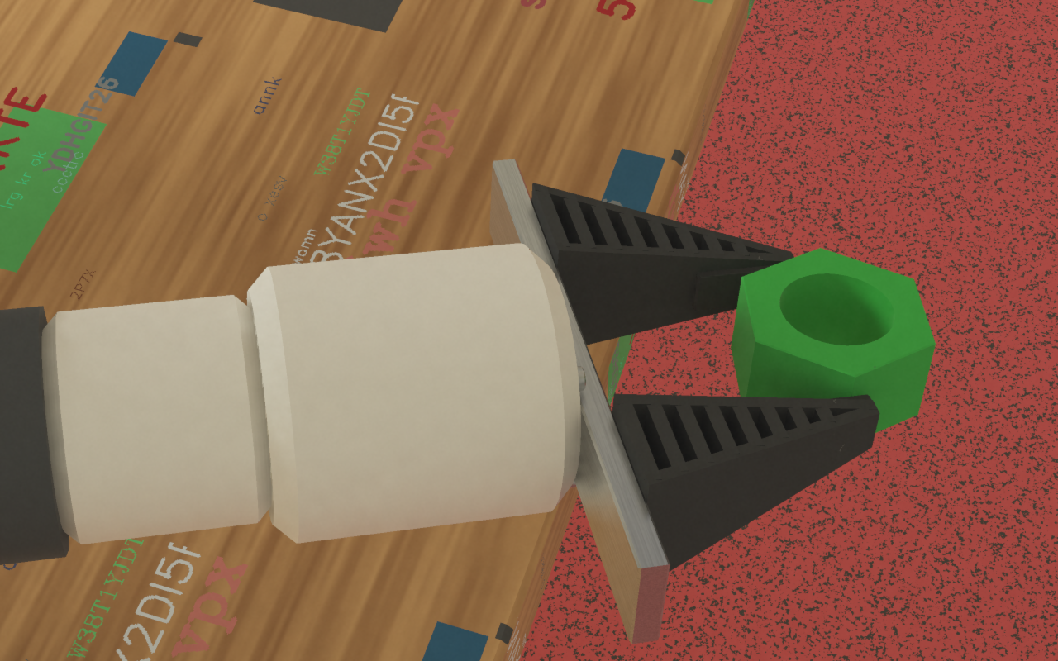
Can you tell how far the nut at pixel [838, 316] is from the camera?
Close to 15.8 in.
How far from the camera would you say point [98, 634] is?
Roughly 18.7 in.
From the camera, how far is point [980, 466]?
Roughly 48.6 in from the viewpoint.
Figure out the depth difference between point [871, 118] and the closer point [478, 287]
Around 41.8 in, I think.
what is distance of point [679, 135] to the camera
About 22.5 in from the camera.
